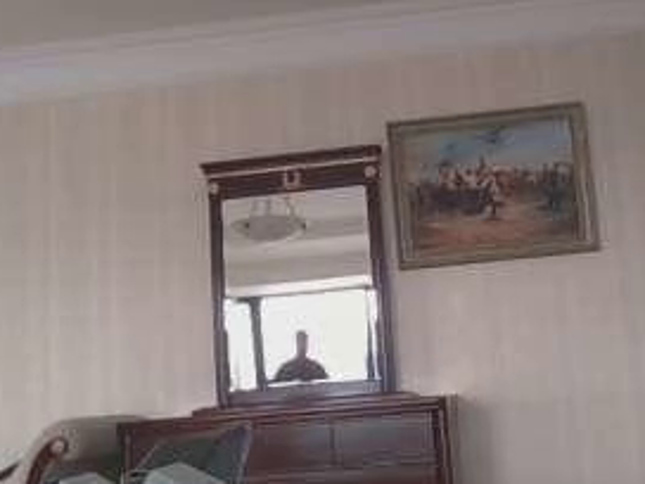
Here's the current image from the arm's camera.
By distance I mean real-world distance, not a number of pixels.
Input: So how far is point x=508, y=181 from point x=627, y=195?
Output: ~1.5 feet
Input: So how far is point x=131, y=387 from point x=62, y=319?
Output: ~1.4 feet
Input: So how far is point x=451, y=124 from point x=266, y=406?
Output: ~4.4 feet
